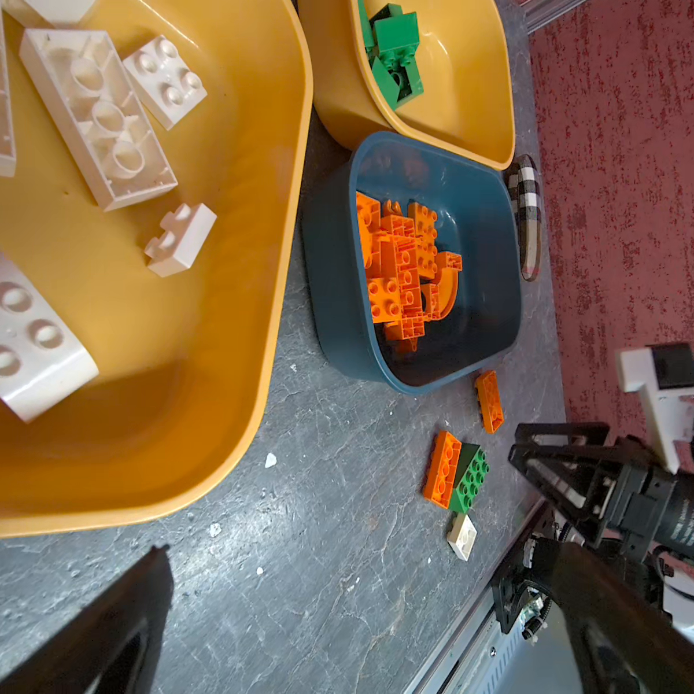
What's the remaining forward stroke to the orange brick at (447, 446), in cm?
24.0
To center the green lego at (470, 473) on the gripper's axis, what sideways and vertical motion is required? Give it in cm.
right: 11.2 / down: 20.8
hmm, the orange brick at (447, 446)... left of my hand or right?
right
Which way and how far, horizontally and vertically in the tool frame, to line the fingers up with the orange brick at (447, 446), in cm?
right: 8.3 / down: 17.2
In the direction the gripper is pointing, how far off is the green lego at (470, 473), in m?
0.243
